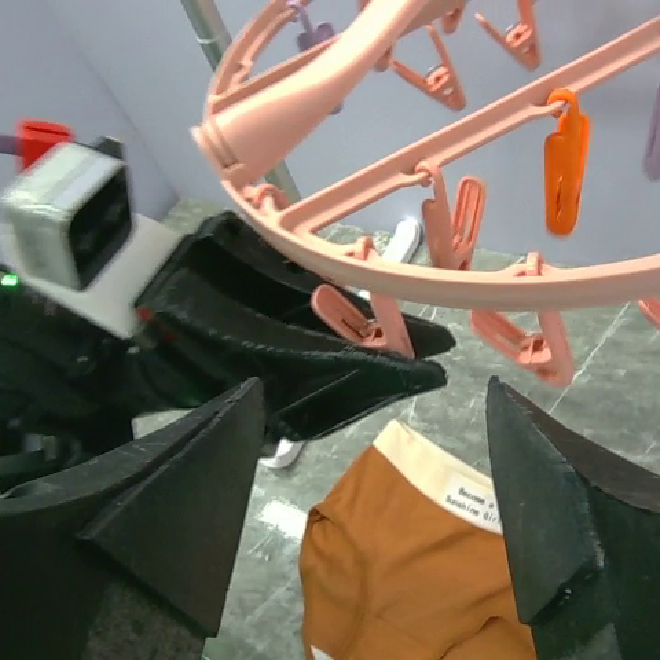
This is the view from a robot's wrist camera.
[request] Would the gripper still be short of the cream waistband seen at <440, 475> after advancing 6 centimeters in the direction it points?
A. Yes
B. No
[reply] A
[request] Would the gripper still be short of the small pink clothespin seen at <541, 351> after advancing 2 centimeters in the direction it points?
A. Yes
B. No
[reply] A
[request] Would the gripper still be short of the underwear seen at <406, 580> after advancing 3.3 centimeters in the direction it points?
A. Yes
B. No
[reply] A
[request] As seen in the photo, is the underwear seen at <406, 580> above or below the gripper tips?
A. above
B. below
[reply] B
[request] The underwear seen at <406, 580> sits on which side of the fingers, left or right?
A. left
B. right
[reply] B
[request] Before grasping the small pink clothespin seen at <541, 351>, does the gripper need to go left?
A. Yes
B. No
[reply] B
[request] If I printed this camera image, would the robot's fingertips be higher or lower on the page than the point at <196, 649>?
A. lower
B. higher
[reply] B
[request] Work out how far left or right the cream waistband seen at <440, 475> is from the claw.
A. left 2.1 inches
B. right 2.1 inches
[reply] B
